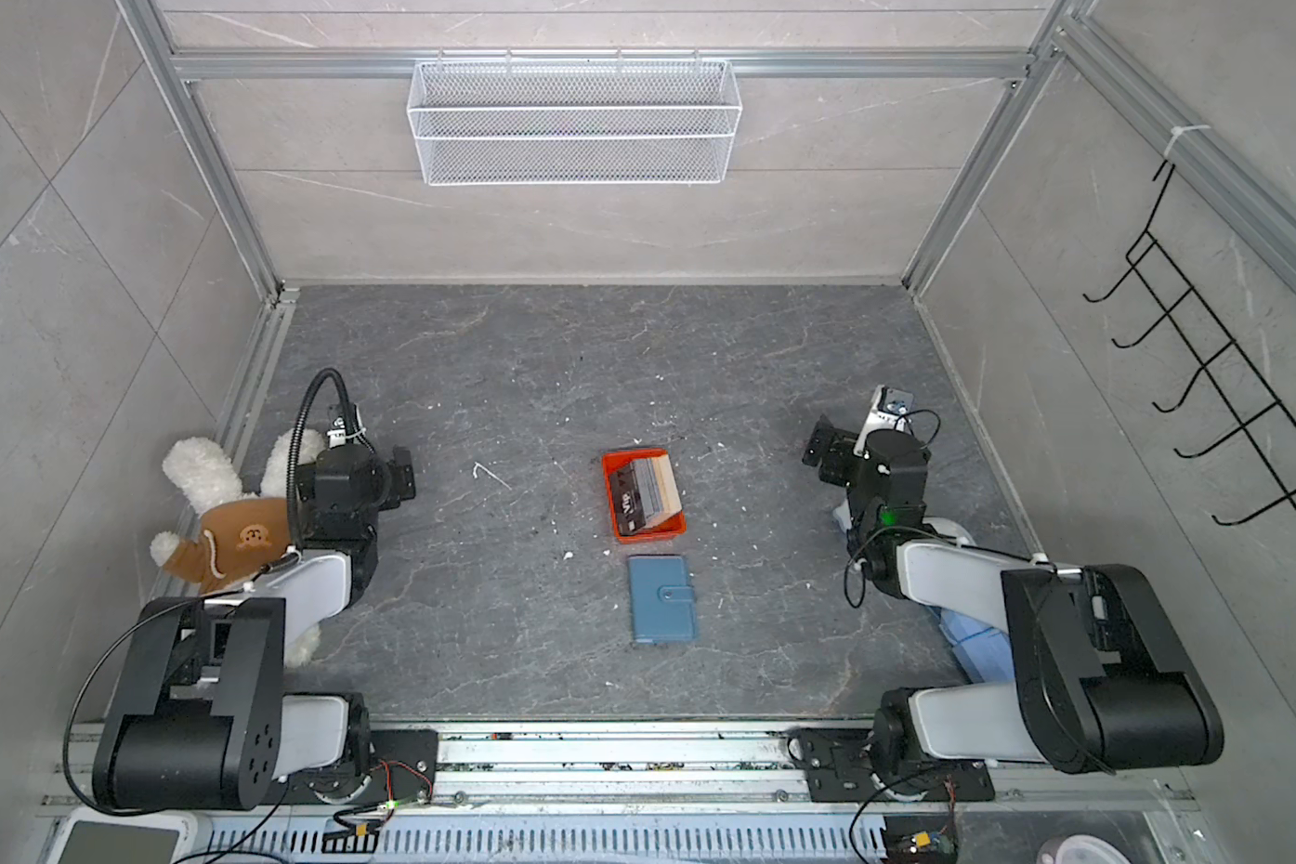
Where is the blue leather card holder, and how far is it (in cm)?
(665, 605), 85.5 cm
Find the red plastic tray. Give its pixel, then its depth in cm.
(614, 462), 95.9 cm
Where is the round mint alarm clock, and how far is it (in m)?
(945, 525), 0.904 m
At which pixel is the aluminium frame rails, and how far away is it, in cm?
(1015, 62), 94.8 cm
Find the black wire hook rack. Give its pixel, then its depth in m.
(1264, 424), 0.652 m
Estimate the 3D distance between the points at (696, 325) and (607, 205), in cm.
25.8
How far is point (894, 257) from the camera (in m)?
1.243
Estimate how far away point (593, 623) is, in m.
0.854
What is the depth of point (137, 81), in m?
0.896
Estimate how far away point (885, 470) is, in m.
0.699
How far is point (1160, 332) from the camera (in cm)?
76.4
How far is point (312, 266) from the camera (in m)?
1.240
